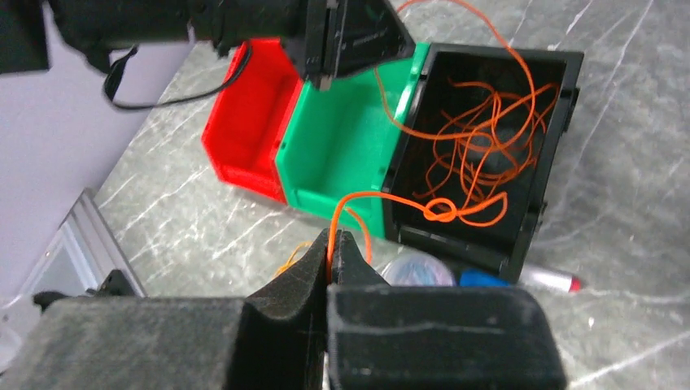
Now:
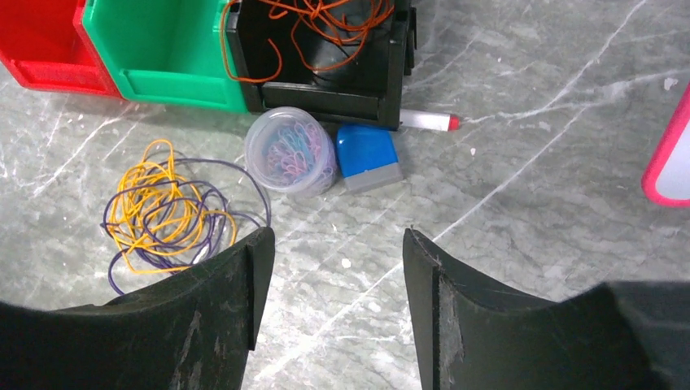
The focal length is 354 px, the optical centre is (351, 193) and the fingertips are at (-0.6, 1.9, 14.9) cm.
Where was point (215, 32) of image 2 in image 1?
[372, 190]
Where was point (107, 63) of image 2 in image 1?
[285, 186]
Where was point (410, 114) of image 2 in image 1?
[531, 270]
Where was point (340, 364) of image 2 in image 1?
out of view
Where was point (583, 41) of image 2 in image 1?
out of view
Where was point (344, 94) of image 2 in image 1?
[471, 249]
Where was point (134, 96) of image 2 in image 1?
[297, 207]
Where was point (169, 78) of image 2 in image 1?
[327, 203]
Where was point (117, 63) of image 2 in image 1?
[291, 185]
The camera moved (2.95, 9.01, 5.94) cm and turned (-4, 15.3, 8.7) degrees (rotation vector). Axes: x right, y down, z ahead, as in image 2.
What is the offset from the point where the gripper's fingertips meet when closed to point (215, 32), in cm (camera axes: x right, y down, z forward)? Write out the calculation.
Match in image 1: (372, 190)
Lens distortion: small
Corrected for the turn = (372, 190) rotated by (4, -15.3, -8.7) degrees = (274, 169)
Shift in y = 169 − 32 = 137 px
Pixels from centre = 169 − 193 = -24 px
Depth = (focal length × move down − pixels from centre × move ahead) / shift = (354 × 9.01 − (-24) × 5.94) / 137 = (3189.54 − (-142.56)) / 137 = 3332.1 / 137 = 24.3 cm
Right of the camera = (x − centre x) × depth / focal length = (215 − 351) × 24.3 / 354 = -9.3 cm
Down from the camera = (y − centre y) × depth / focal length = (32 − 193) × 24.3 / 354 = -11.1 cm
From the fingertips = (right, down, depth) − fingertips = (-9.3, -11.1, 24.3) − (-0.6, 1.9, 14.9) = (-8.7, -13.0, 9.4) cm
Between the fingers? no
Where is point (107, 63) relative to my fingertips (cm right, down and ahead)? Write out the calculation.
Match in image 1: (285, 186)
Lens distortion: small
Corrected for the turn = (285, 186) rotated by (4, -15.3, -8.7) degrees = (177, 178)
Shift in y = 178 − 63 = 115 px
Pixels from centre = 178 − 193 = -15 px
Depth = (focal length × move down − pixels from centre × move ahead) / shift = (354 × 9.01 − (-15) × 5.94) / 115 = (3189.54 − (-89.1)) / 115 = 3278.64 / 115 = 28.5 cm
Right of the camera ≈ -19.9 cm
Down from the camera ≈ -10.6 cm
From the fingertips = (right, down, depth) − fingertips = (-19.9, -10.6, 28.5) − (-0.6, 1.9, 14.9) = (-19.3, -12.5, 13.6) cm
Between the fingers? no
